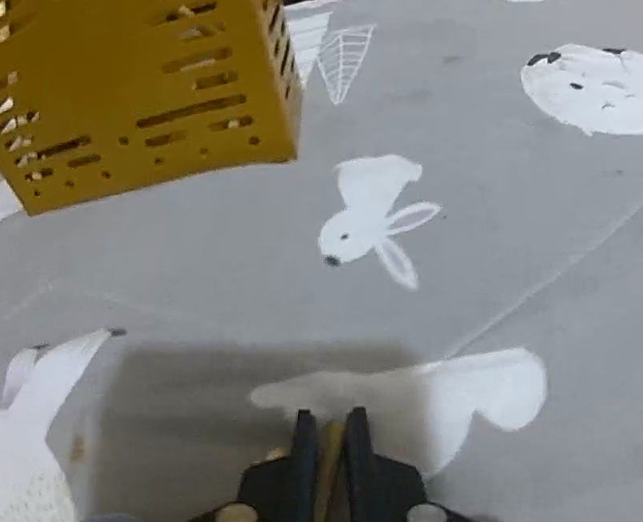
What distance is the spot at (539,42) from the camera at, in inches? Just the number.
9.6
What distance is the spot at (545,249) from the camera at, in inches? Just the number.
5.9
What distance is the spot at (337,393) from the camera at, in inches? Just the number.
5.1
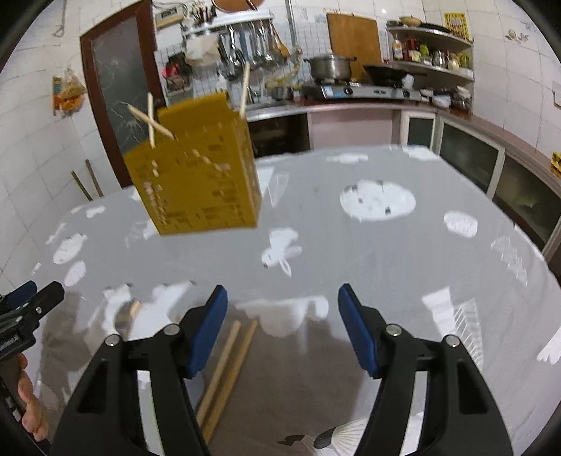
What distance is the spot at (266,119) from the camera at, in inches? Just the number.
38.3
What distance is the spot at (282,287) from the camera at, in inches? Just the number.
7.7
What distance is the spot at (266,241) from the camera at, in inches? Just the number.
9.7
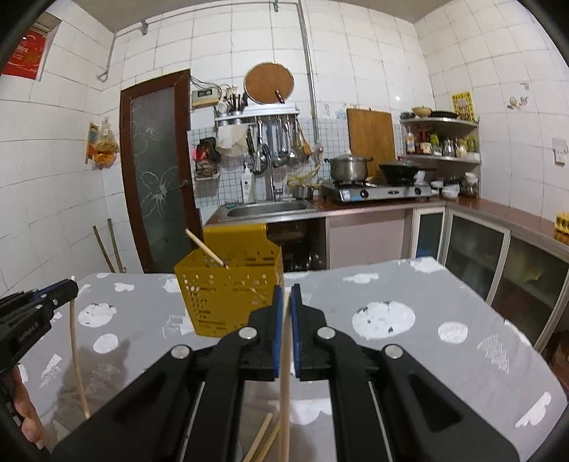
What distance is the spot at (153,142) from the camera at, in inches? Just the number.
53.7
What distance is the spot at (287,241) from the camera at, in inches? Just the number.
47.2
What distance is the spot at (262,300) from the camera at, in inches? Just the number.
11.4
